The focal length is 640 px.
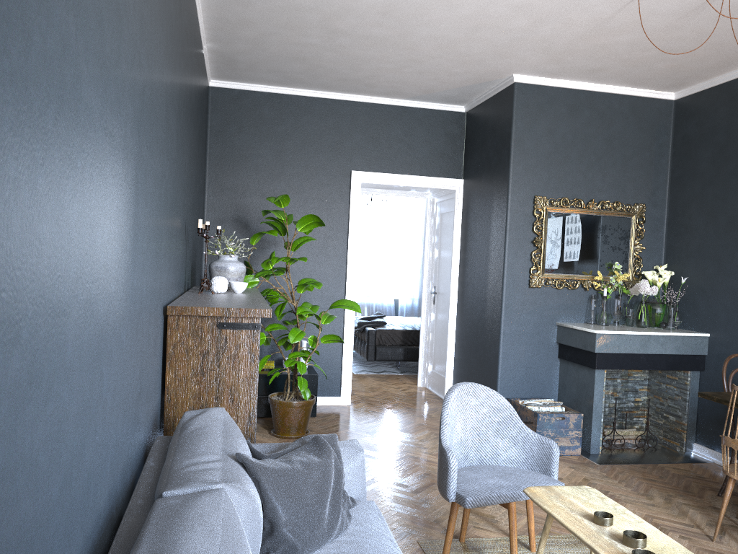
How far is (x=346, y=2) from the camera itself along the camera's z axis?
3.96m

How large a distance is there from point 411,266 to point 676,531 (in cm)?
778

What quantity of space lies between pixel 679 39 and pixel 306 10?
8.21 feet

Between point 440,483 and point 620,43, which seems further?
point 620,43

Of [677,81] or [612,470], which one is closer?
[612,470]

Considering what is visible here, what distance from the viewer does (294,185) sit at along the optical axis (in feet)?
19.9

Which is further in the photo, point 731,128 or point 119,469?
point 731,128

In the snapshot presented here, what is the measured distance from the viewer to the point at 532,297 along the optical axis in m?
5.40

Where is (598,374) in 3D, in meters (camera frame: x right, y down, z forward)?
(1.78, 0.67, 4.94)

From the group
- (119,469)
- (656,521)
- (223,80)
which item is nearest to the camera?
(119,469)

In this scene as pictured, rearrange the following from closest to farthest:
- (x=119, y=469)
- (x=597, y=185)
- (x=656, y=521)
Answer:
(x=119, y=469), (x=656, y=521), (x=597, y=185)

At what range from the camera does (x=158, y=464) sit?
7.17 feet

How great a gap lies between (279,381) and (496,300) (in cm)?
201

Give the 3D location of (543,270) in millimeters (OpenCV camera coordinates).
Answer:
(1463, -137, 5373)

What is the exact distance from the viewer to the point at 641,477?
175 inches

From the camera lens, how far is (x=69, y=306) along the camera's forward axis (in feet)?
3.91

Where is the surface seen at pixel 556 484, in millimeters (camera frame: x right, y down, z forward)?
(884, 927, 3009)

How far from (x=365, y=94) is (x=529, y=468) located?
4.09m

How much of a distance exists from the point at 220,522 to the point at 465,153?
212 inches

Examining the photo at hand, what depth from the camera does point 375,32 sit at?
4.45 m

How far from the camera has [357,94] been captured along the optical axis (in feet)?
20.1

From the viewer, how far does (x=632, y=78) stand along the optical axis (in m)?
5.21

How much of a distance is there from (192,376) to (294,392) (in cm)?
222
